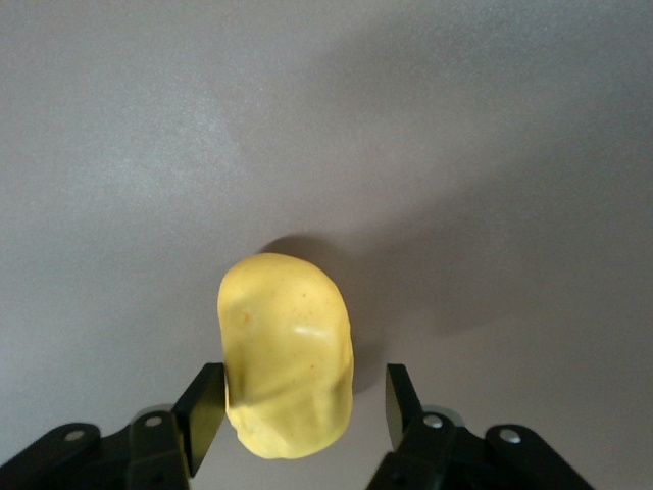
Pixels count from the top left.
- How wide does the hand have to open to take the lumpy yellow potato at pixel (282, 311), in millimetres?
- Approx. 51 mm.
